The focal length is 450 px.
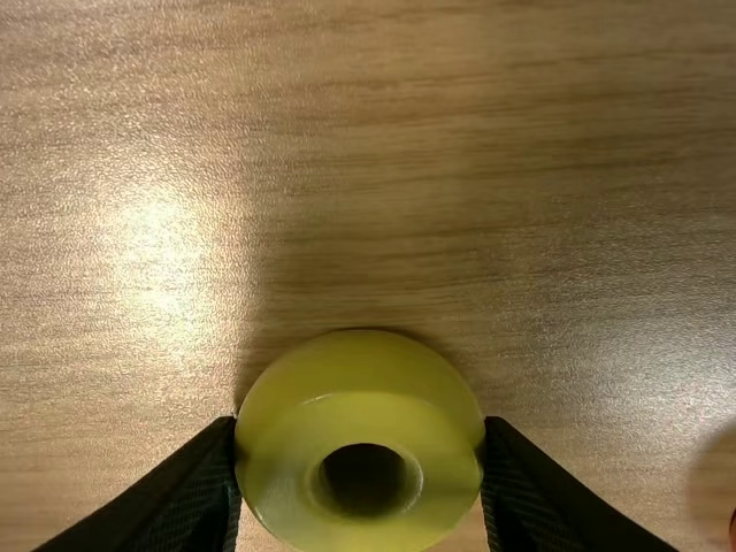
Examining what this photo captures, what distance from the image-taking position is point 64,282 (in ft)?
0.277

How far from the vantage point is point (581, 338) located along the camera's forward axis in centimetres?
9.3

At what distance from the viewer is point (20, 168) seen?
76mm

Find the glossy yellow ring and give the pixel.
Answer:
(283, 460)

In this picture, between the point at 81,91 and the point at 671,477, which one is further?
the point at 671,477

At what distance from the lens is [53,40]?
2.70 inches

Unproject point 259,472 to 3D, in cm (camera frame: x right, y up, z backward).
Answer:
(-1.8, -3.5, -7.9)

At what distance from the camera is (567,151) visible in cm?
7.7

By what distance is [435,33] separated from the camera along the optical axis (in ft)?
0.229

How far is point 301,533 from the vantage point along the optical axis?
8.4cm

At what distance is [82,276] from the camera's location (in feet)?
0.275

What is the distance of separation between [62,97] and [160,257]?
0.030m

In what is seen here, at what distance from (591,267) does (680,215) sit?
1.8cm

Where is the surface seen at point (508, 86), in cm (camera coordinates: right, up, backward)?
(2.4, 3.2, -7.3)

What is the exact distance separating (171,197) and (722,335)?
0.374ft

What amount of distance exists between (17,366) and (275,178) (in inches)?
2.67

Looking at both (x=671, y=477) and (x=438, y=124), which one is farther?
(x=671, y=477)
